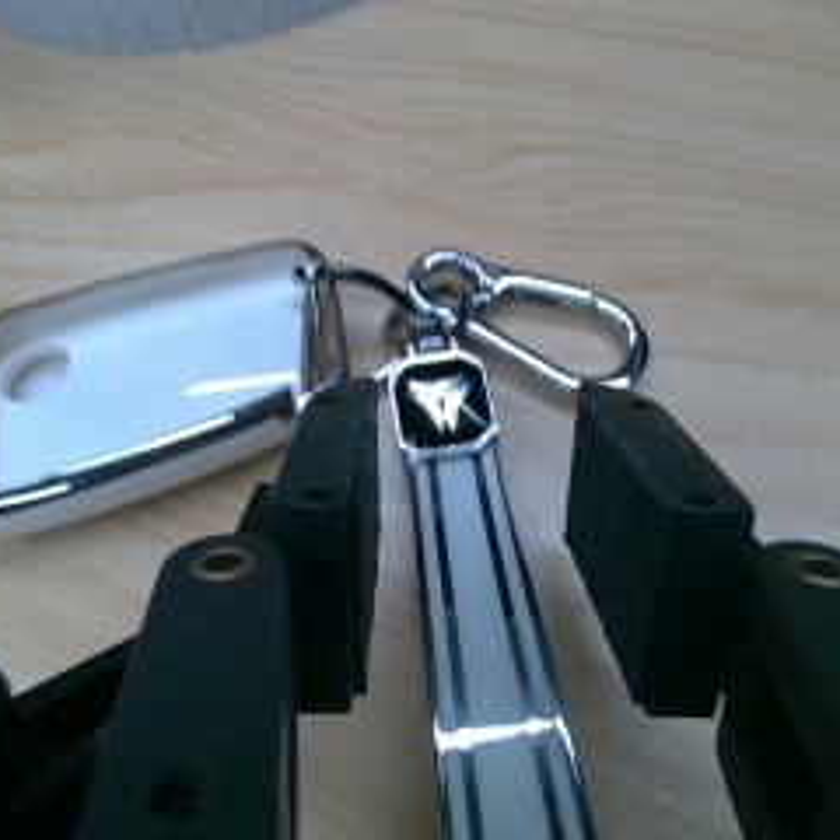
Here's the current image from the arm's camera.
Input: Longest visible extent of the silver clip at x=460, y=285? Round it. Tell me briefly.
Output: 5 centimeters, roughly.
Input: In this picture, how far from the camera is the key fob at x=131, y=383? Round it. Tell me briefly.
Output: Roughly 13 centimeters from the viewpoint.
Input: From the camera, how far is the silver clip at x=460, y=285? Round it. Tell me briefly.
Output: Depth: 15 centimeters.
